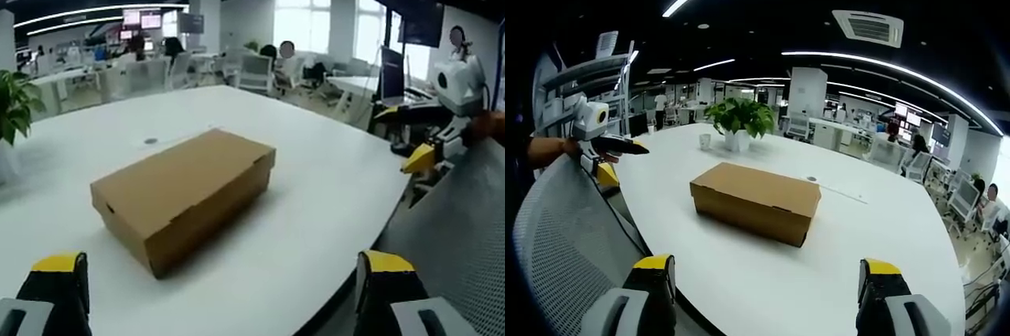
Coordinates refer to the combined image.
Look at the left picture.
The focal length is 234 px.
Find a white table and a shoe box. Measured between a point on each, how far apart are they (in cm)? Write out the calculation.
White table: at (320, 175), depth ≈ 51.7 cm
Shoe box: at (184, 195), depth ≈ 31.0 cm
Difference in the image plane ≈ 28.6 cm
Depth difference = 51.7 − 31.0 = 20.7 cm
Total distance = √(difference in the image plane² + depth difference²) = √(28.6² + 20.7²) = 35.3 cm
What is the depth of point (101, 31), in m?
5.429
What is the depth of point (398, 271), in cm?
6.7
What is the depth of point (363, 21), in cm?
372.5
